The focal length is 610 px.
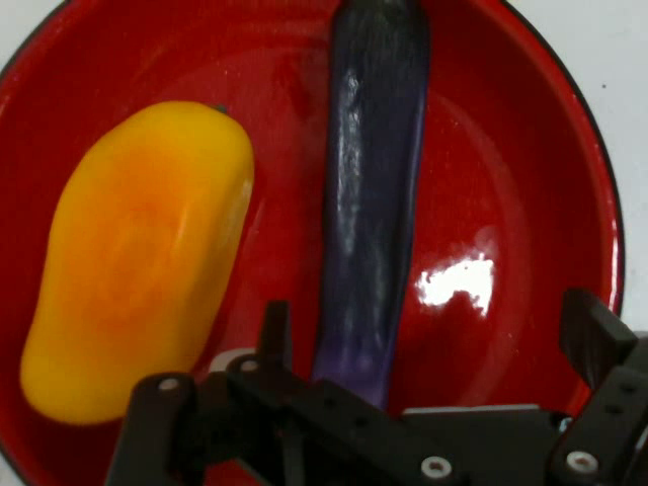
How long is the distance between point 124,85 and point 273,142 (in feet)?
0.22

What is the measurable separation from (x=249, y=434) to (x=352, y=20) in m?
0.17

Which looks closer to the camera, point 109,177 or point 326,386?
point 326,386

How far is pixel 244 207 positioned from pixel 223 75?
0.07 meters

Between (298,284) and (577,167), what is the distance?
122 millimetres

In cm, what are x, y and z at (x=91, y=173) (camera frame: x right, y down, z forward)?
(-9.1, -2.7, 24.0)

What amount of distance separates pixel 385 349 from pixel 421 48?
0.12 meters

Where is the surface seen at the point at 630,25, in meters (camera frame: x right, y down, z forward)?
(0.138, -0.098, 0.280)

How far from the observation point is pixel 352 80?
9.23 inches

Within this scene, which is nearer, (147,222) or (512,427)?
(512,427)

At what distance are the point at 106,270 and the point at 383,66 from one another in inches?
5.10

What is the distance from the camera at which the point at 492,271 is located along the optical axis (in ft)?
0.87

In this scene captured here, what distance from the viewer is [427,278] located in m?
0.27

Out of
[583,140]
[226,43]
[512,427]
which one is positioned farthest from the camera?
[226,43]

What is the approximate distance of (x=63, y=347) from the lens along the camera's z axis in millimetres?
230

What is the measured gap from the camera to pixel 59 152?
262 mm

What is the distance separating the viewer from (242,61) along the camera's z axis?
0.27 metres

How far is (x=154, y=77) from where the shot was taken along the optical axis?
26.9 centimetres

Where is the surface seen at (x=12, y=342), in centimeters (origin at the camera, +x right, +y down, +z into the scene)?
(-12.7, 4.1, 25.2)

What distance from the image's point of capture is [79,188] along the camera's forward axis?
0.24 m

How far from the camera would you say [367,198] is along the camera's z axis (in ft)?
0.76

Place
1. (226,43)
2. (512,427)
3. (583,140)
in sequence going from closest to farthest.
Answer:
(512,427) < (583,140) < (226,43)

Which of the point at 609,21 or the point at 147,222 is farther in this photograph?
the point at 609,21
